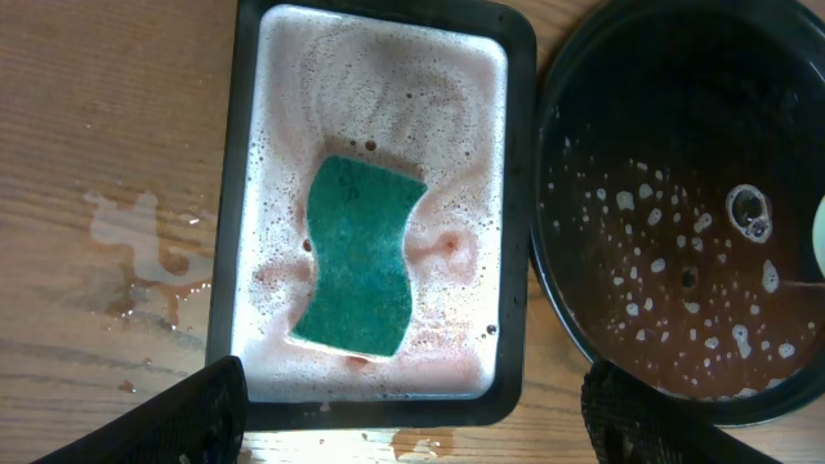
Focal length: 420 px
How far should the end effector advance along its axis to be level with the green sponge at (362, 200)? Answer in a sentence.
The fingertips would draw level with the green sponge after a forward move of 7 inches.
Relative to where the hand is now, is the green sponge left or right? Answer in a sentence.
The green sponge lies to the gripper's left.
